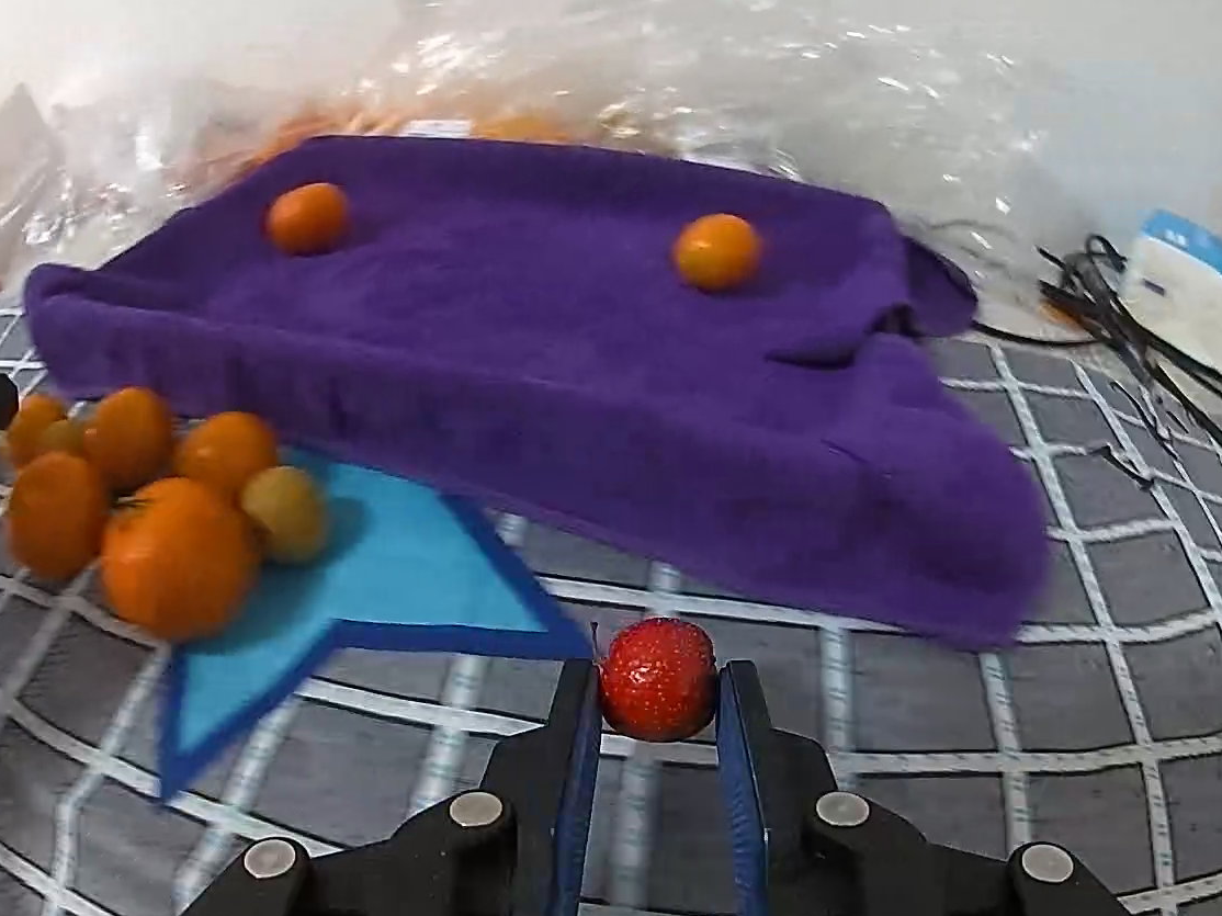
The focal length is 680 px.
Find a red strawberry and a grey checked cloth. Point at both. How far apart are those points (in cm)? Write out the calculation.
Red strawberry: at (657, 679), depth ≈ 11.1 cm
Grey checked cloth: at (925, 801), depth ≈ 13.0 cm
Difference across the image ≈ 6.8 cm
Depth difference = 13.0 - 11.1 = 1.9 cm
Straight-line distance = sqrt(difference across the image^2 + depth difference^2) = sqrt(6.8^2 + 1.9^2) = 7.1 cm
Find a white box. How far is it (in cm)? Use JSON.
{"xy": [1189, 290], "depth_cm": 28.3}
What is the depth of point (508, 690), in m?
0.146
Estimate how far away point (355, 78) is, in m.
0.362
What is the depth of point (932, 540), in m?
0.151
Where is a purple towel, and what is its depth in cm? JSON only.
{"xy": [536, 355], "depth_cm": 22.8}
